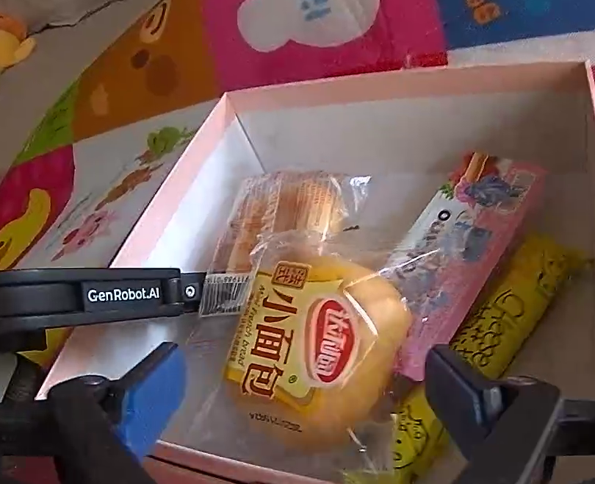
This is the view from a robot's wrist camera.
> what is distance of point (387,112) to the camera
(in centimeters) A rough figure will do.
About 27 cm.
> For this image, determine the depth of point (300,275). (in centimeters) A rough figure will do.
About 18 cm.
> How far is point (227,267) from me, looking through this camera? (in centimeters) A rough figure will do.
About 26 cm.
